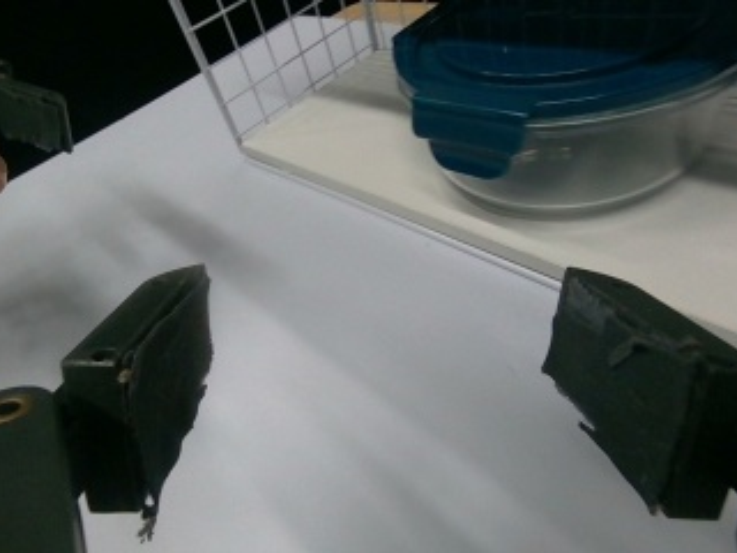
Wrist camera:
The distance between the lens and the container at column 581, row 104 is 17.8 cm.
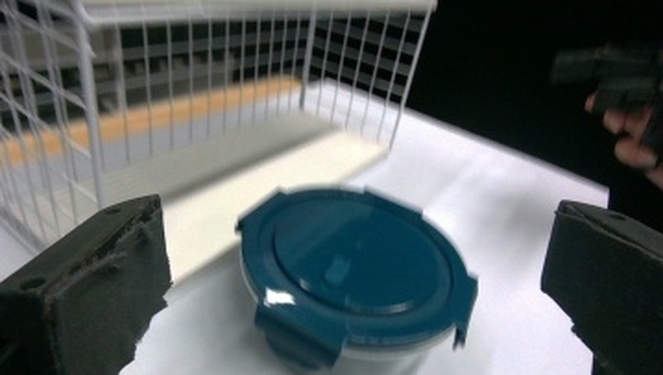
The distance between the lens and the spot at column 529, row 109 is 77.3 cm.
